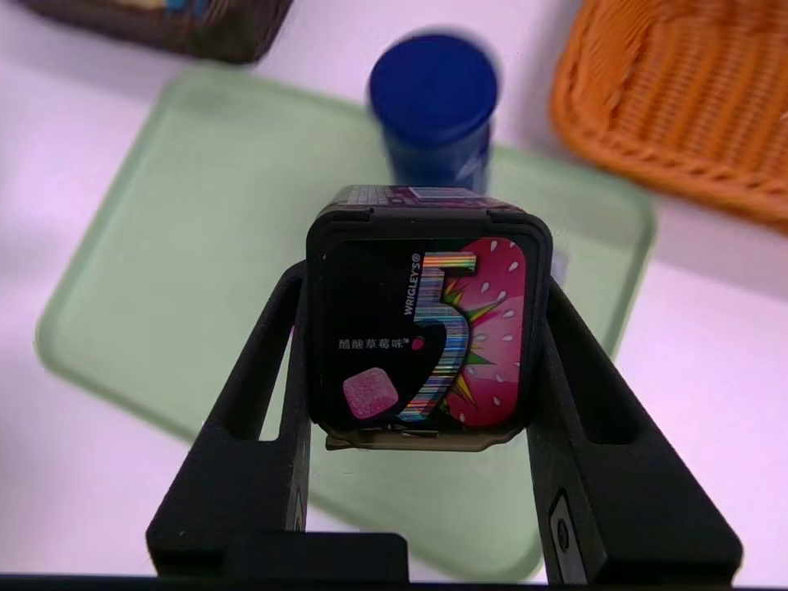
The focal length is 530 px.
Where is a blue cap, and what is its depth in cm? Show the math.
Position in the image: (433, 106)
Edges: (371, 104), (495, 74)
Apparent size = √((495 - 371)² + (104 - 74)²) = 128 px
Actual size ≈ 4.6 cm
Distance from the camera = focal length × actual size / apparent size = 530 × 4.6 / 128 = 19.0 cm
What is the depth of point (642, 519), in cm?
7.2
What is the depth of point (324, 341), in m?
0.102
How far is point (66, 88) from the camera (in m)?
0.466
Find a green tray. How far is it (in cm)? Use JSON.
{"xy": [195, 246], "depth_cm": 39.8}
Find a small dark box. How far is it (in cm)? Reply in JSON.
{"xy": [428, 324], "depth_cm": 10.0}
